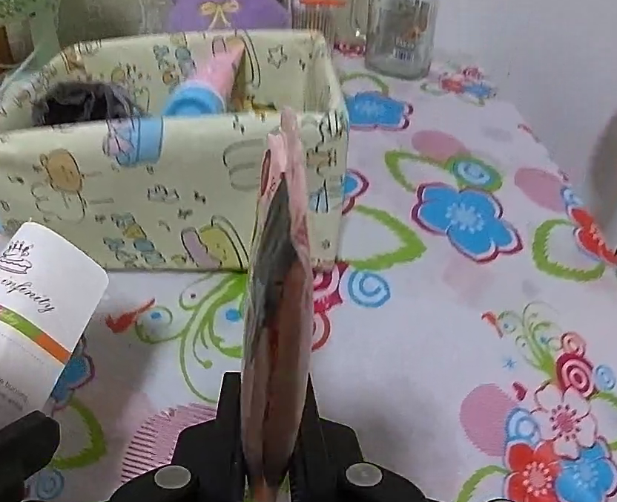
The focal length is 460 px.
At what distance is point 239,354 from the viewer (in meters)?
0.22

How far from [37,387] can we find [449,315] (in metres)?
0.20

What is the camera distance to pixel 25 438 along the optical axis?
0.10m

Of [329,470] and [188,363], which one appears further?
[188,363]

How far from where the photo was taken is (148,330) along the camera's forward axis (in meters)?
0.23

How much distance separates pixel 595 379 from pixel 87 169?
290mm

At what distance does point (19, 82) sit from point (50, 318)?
0.50 m

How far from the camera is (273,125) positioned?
0.20 meters

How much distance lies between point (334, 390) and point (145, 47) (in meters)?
0.27

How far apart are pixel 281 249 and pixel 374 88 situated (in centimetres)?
45.3

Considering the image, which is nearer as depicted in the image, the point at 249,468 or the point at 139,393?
the point at 249,468

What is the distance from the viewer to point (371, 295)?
254 millimetres

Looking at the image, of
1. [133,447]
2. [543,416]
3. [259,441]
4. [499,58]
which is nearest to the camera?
[259,441]

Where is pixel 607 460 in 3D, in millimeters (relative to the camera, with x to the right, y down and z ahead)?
(155, 102, 177)

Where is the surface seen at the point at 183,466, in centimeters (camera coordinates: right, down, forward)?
(-2.4, 4.2, 7.9)

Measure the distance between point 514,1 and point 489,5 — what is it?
4.1 centimetres

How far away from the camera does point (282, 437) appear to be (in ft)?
0.26

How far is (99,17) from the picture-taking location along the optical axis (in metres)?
0.57

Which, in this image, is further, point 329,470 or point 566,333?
point 566,333

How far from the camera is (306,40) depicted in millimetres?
308

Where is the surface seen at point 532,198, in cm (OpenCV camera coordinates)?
(18.3, -4.3, 33.8)

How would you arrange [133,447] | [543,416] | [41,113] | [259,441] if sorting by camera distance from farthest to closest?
[41,113] → [543,416] → [133,447] → [259,441]

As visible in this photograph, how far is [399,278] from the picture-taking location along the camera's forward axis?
10.38 inches
